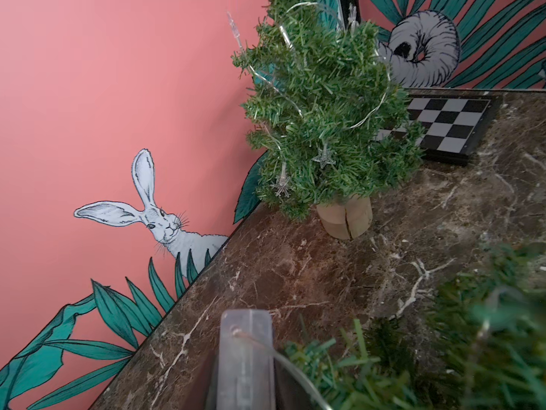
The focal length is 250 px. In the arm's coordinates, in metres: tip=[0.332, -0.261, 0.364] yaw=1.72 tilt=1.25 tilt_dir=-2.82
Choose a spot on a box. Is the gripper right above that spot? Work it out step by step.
Box: at (244, 375)
Where the gripper would land: (245, 362)
Gap right in the picture ≈ 0.008 m
Gap up in the picture ≈ -0.008 m
Picture right, in the arm's axes = (cos(yaw), sin(yaw)) = (cos(1.72), sin(1.72)) = (-0.149, 0.989)
Picture up, in the arm's axes = (-sin(yaw), cos(yaw)) = (-0.989, -0.149)
Move = gap right × picture right + gap up × picture up = 0.008 × (-0.149, 0.989) + (-0.008) × (-0.989, -0.149) = (0.007, 0.009) m
Target = tip + move = (0.332, -0.261) + (0.007, 0.009) = (0.339, -0.252) m
Distance to move = √(0.007² + 0.009²) = 0.011 m
Lined up (within 0.02 m)? 0.011 < 0.02, so yes
